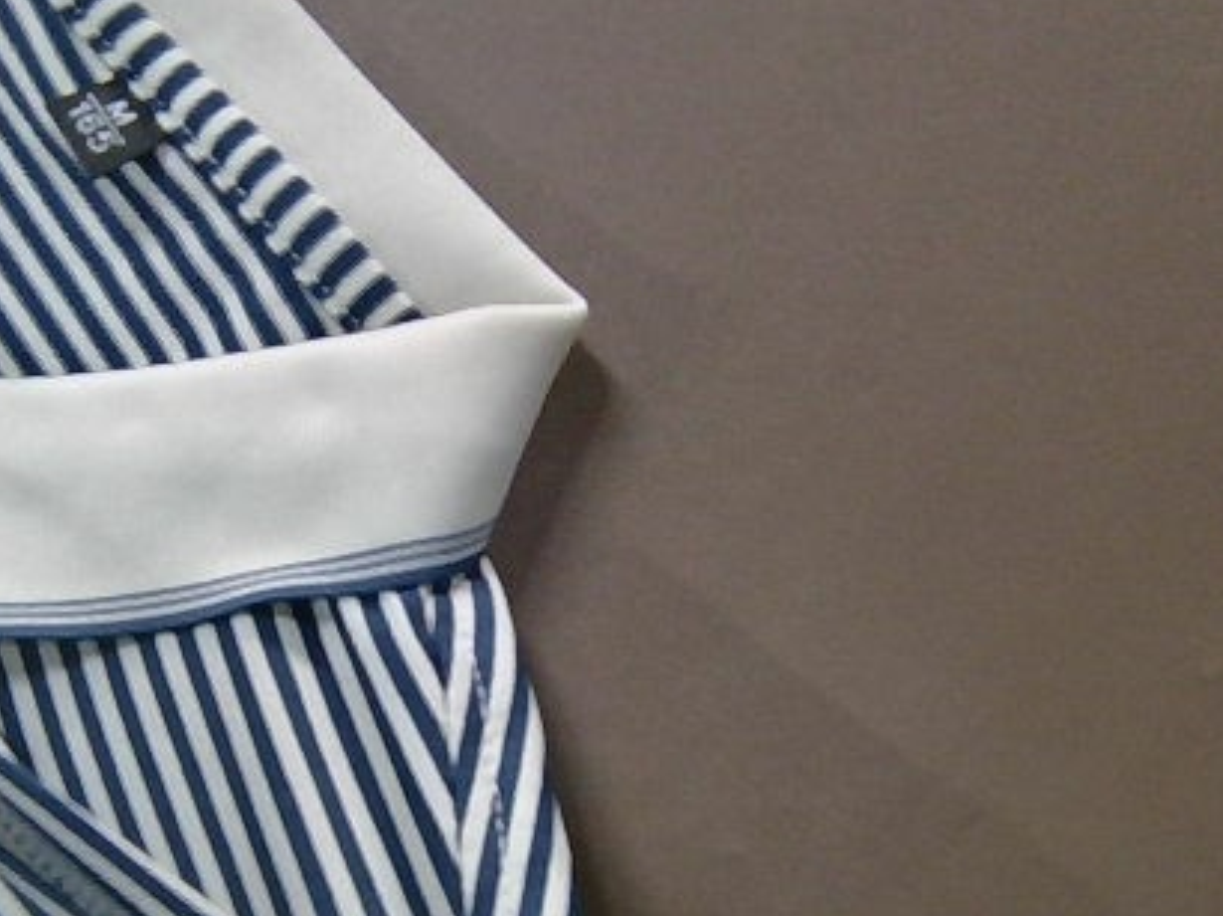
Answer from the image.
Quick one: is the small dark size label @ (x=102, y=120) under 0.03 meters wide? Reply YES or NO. YES.
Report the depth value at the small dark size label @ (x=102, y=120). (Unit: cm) 22.3
